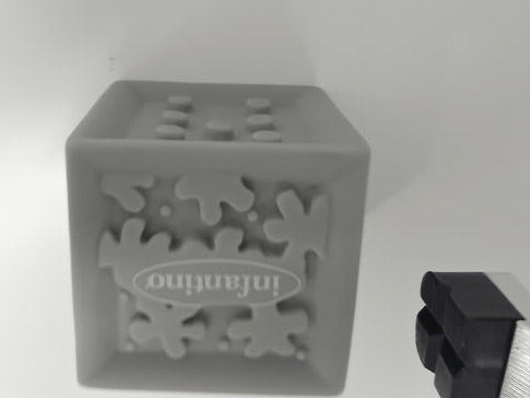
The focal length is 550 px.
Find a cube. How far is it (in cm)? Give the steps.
Position in the image: (218, 195)
Edges: (71, 233), (360, 242)
Size in pixels = √((360 − 71)² + (242 − 233)²) = 289 px
Real size ≈ 5.5 cm
Distance = focal length × real size ÷ size in pixels = 550 × 5.5 ÷ 289 = 10.5 cm
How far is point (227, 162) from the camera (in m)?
0.102
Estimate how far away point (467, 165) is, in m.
0.153
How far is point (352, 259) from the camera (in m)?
0.107
